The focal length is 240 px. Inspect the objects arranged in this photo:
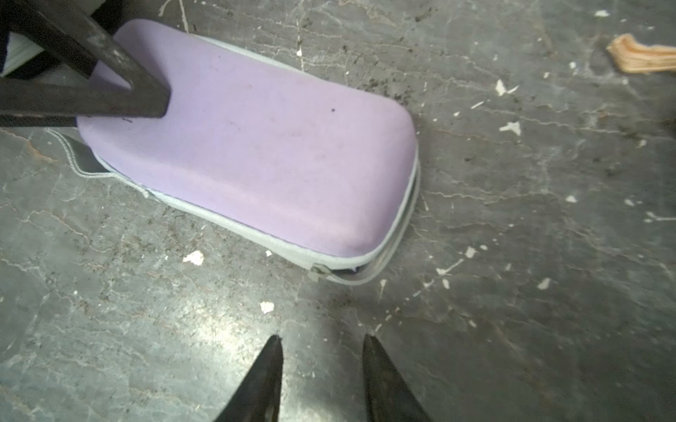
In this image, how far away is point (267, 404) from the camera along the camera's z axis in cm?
7.3

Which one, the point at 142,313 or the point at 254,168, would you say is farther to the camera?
the point at 142,313

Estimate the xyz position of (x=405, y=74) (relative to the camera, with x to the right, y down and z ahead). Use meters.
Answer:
(0.051, -0.081, 0.149)

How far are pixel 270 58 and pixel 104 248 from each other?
15.7cm

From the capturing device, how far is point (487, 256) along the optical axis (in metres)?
0.12

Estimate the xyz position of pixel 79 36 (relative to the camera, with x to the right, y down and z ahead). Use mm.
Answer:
(-98, -66, 94)

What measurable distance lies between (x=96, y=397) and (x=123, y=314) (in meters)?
0.04

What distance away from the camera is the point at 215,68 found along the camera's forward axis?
4.77 inches

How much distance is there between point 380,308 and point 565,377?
0.292ft

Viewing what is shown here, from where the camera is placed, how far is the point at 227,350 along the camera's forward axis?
128mm

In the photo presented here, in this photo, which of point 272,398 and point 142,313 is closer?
point 272,398

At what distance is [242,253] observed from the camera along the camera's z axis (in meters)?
0.14

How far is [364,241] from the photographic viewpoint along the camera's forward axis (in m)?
0.10

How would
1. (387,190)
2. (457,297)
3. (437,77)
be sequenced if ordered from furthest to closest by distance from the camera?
(437,77) → (457,297) → (387,190)

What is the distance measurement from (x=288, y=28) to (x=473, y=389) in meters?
0.23

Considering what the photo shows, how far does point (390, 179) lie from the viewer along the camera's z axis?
10.3cm

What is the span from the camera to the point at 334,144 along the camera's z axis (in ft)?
0.35

